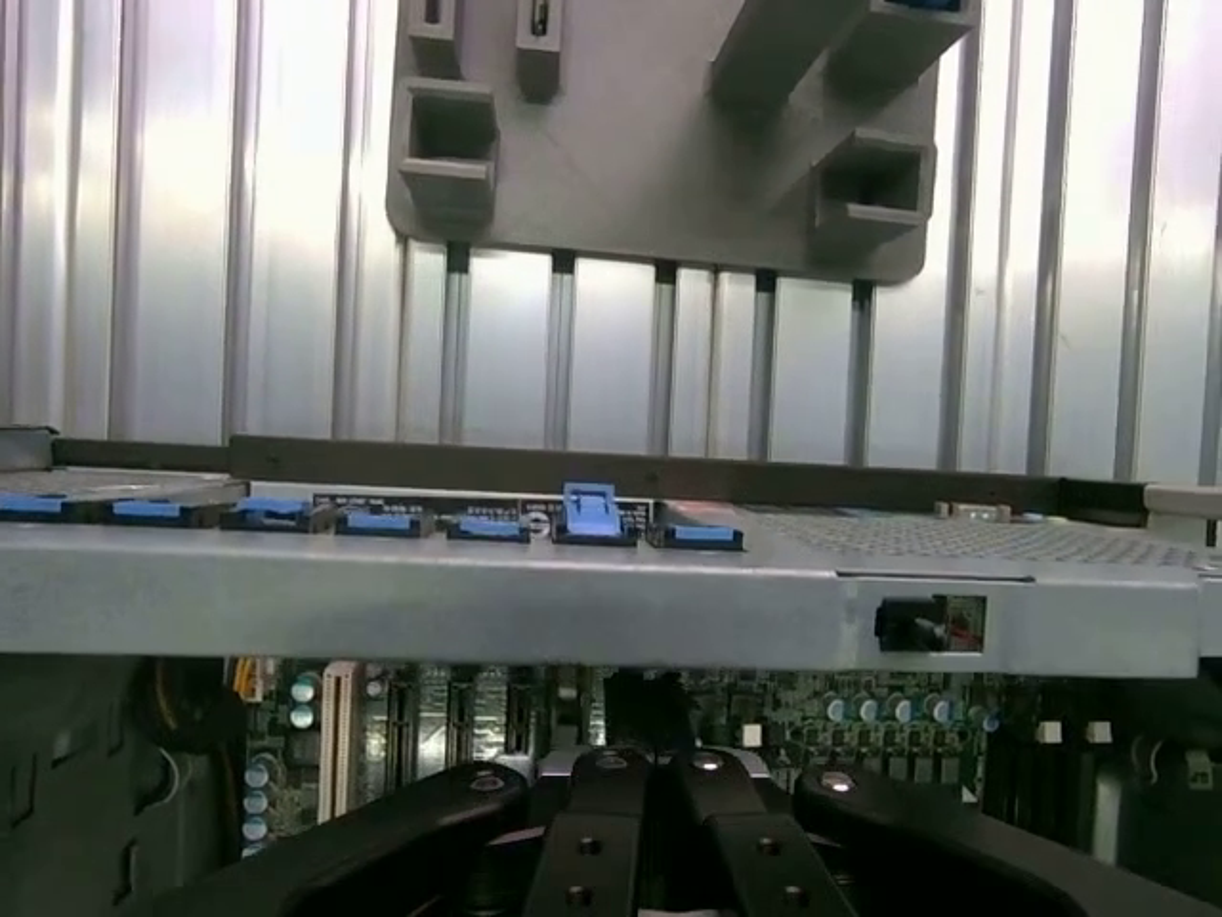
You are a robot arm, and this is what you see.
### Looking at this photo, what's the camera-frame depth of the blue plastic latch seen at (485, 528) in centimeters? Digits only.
14.2

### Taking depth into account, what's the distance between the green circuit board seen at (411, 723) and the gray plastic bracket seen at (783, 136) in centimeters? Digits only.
26.1

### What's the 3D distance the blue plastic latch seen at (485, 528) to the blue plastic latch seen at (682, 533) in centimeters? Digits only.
3.7

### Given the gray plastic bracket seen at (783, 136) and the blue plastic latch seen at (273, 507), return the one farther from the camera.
gray plastic bracket

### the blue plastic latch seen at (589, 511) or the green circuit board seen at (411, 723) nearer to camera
blue plastic latch

